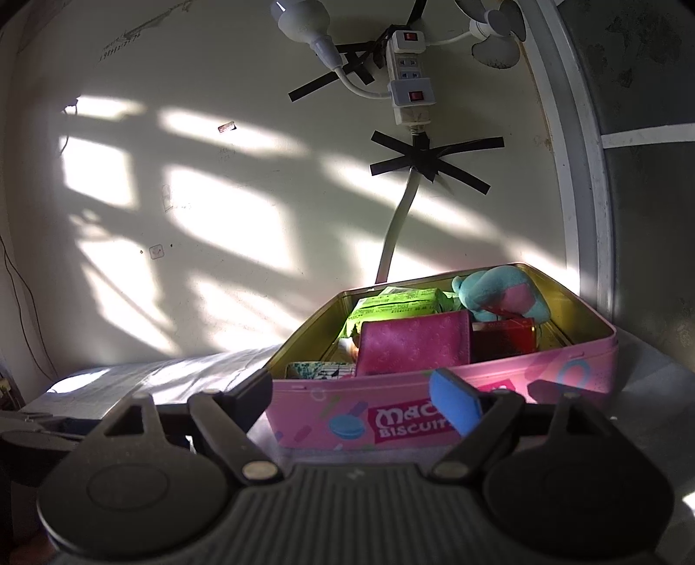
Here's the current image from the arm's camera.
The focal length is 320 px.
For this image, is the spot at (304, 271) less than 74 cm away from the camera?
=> Yep.
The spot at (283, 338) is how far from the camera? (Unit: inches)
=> That's 22.4 in.
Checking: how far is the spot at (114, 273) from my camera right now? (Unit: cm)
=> It's 53.8 cm away.
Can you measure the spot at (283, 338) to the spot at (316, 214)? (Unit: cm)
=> I get 22.6 cm.
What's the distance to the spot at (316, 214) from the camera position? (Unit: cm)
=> 50.8 cm from the camera.
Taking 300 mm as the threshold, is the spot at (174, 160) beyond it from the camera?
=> Yep.
